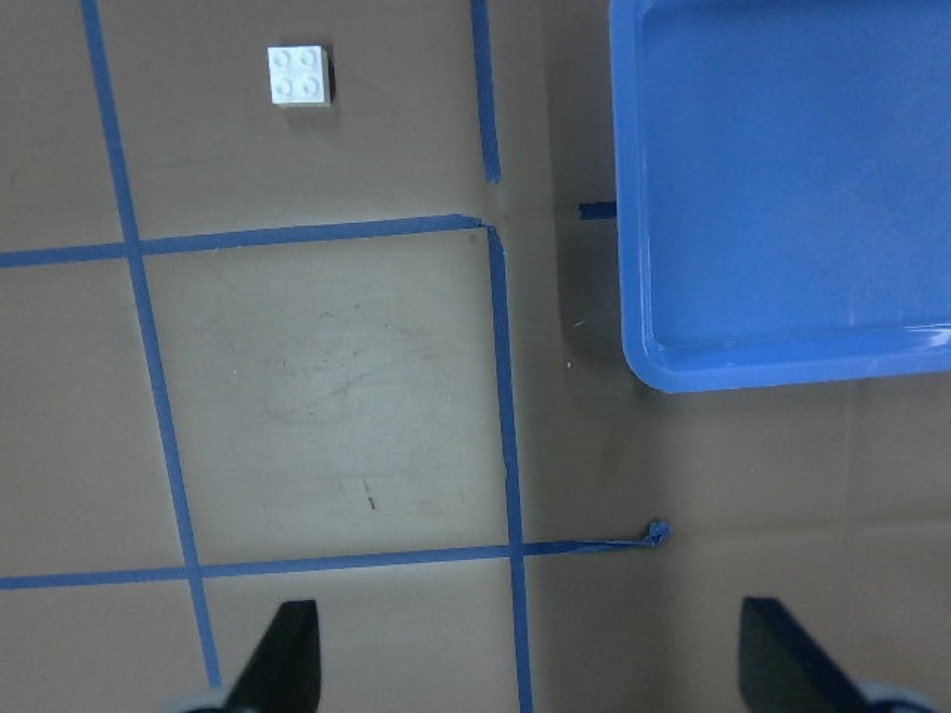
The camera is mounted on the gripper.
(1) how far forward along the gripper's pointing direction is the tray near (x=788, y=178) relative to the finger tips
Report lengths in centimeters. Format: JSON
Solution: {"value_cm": 30.4}
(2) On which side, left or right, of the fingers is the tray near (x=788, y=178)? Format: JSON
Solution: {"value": "right"}
